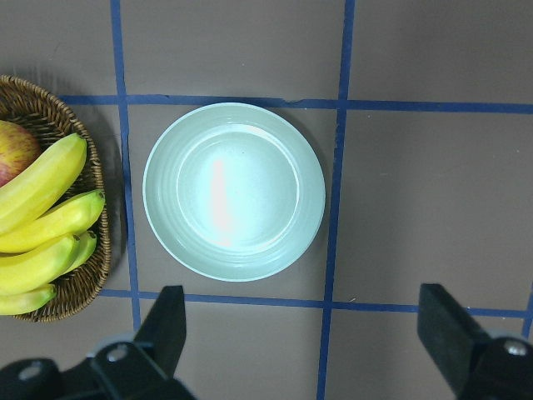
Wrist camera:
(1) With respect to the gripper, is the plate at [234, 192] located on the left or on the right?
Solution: Left
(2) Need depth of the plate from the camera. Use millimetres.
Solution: 437 mm
